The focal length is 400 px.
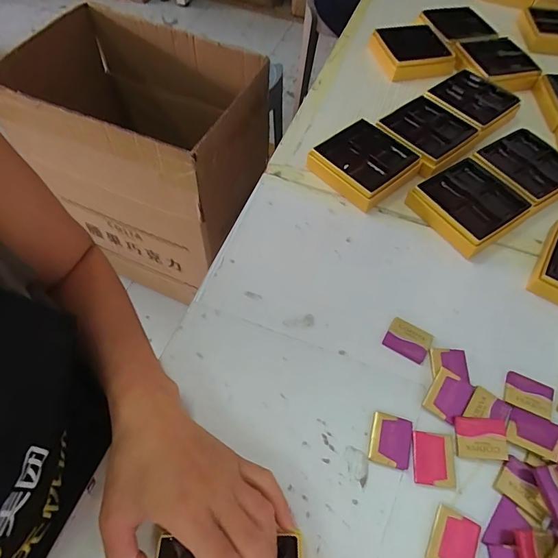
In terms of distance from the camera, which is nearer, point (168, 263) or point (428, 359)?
point (428, 359)

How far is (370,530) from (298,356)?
0.145m

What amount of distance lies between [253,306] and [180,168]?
44.1 cm

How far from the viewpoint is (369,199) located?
45.4 cm

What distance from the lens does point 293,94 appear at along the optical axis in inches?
80.41

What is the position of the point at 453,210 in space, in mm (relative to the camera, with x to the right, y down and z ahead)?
(191, -75, 441)

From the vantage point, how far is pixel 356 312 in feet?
1.303

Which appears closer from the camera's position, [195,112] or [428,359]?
[428,359]

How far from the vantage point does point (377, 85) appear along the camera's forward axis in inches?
25.18

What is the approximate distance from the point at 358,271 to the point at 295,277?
67 millimetres

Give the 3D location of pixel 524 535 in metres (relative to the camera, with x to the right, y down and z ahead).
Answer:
(0.177, 0.185, 0.292)

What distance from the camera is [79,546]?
0.290m

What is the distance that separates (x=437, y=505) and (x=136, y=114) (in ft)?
3.837

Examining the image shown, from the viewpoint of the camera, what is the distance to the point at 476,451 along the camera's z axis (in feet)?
1.078

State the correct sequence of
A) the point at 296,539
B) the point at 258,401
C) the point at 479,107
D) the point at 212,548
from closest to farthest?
the point at 212,548 < the point at 296,539 < the point at 258,401 < the point at 479,107

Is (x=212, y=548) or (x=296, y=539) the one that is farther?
(x=296, y=539)

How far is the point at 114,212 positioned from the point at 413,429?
0.858m

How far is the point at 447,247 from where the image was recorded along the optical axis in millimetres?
442

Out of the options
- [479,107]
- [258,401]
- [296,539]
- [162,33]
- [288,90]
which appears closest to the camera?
[296,539]

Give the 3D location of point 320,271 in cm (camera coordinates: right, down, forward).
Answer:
(4.4, -0.8, 42.9)

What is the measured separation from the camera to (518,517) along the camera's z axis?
30.8cm

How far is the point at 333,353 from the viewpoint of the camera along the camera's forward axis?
1.235 ft

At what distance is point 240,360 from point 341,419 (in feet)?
0.337
